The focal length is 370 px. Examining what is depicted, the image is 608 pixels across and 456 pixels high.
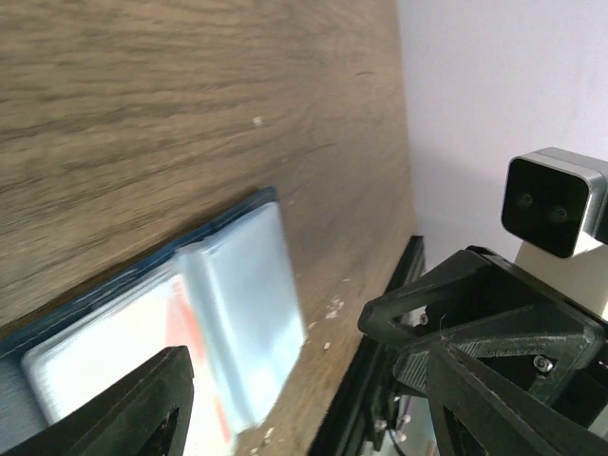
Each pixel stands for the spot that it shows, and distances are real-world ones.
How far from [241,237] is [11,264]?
8.9cm

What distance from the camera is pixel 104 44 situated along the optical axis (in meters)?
0.127

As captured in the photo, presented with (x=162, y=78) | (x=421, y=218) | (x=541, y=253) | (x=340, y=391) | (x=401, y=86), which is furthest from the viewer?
(x=421, y=218)

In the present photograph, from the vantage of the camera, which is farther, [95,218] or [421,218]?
[421,218]

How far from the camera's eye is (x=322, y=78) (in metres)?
0.295

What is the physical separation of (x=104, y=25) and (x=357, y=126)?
275mm

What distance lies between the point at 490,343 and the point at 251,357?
10.7cm

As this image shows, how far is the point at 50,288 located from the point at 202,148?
0.086 meters

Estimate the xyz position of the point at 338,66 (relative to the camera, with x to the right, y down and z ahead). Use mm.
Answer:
(27, -145, 326)

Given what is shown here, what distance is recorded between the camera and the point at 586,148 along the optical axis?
0.548 meters

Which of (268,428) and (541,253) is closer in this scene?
(541,253)

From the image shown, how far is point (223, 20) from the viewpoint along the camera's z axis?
18.4 cm

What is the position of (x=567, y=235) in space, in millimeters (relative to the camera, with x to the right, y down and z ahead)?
(115, 2, 163)

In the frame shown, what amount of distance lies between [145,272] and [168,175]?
4.1 centimetres

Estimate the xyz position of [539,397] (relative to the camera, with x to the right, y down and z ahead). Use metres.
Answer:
(0.101, 0.072, 0.160)

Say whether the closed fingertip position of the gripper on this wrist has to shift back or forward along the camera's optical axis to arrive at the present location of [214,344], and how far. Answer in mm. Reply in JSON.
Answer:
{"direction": "forward", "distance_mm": 63}

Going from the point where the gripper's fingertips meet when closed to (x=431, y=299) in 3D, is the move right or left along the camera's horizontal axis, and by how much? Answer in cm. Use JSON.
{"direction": "right", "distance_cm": 6.2}

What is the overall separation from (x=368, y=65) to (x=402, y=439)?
0.454 metres

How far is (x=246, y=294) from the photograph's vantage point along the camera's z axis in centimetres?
17.7

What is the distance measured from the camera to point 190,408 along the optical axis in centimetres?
9.5

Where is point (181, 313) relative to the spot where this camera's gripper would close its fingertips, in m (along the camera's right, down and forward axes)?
(-0.048, -0.003, 0.046)

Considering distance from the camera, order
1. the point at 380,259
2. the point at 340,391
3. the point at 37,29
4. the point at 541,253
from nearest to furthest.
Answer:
the point at 37,29, the point at 541,253, the point at 340,391, the point at 380,259

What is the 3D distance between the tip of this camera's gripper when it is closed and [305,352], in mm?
174

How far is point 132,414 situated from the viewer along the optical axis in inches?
2.55

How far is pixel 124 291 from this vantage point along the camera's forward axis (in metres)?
0.123

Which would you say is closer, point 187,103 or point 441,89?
point 187,103

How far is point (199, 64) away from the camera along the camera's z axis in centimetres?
16.8
